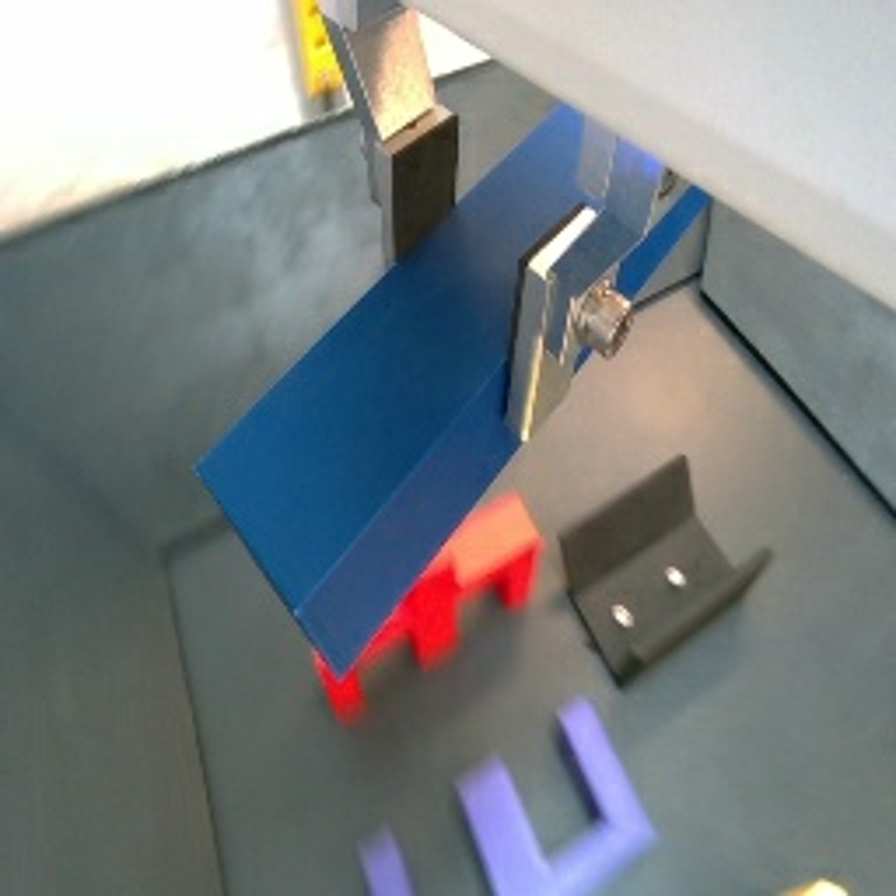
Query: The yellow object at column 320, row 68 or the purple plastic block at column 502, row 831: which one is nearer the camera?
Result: purple plastic block
